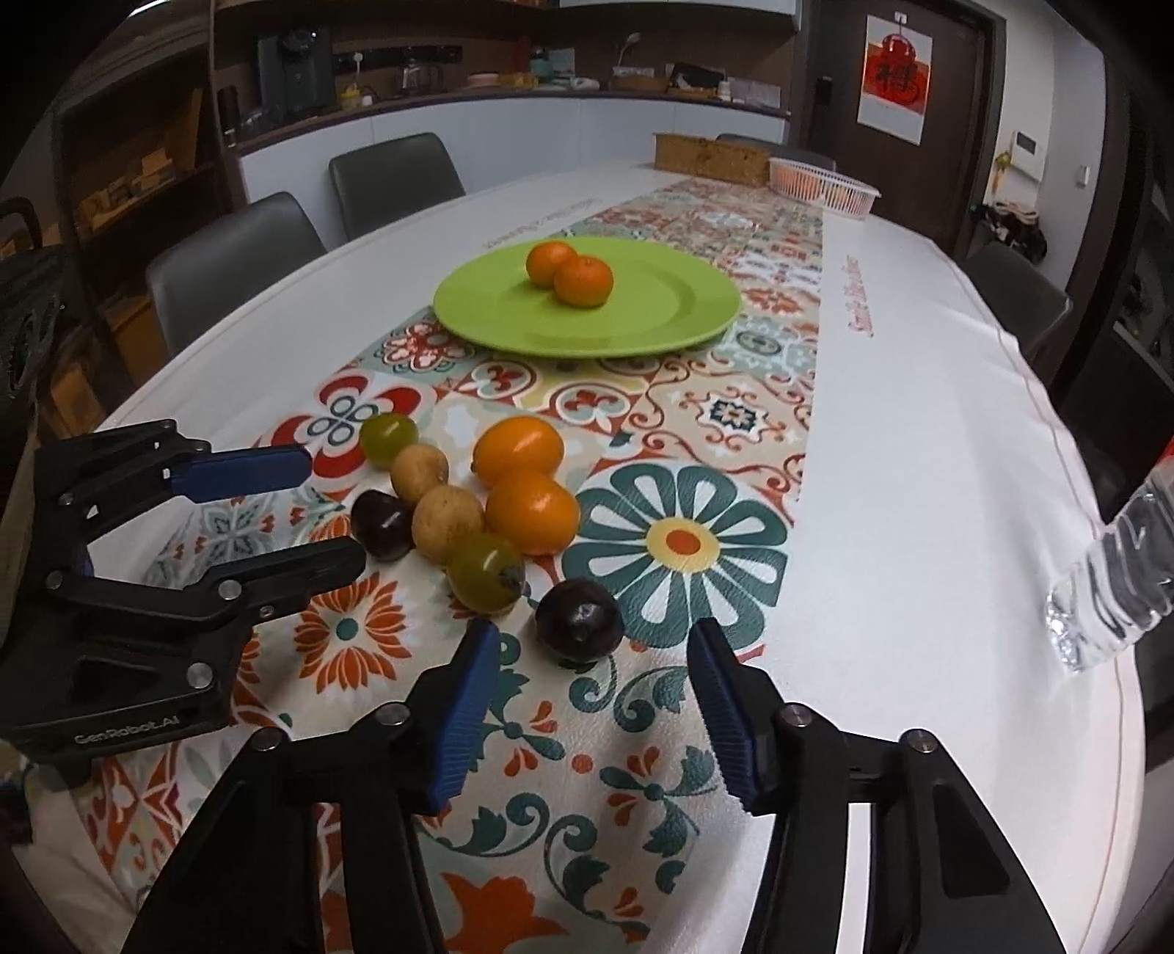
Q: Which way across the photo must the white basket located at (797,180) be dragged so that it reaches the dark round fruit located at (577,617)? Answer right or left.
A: Left
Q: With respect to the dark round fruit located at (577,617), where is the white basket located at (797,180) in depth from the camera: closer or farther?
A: Farther
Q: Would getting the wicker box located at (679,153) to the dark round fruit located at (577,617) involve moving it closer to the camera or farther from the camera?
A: Closer
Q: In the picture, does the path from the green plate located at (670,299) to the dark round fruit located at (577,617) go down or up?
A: Down
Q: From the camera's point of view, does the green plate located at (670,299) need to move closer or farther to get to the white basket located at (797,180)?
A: Farther
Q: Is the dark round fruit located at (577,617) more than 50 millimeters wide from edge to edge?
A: No
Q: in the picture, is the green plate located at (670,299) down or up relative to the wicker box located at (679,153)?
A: Down
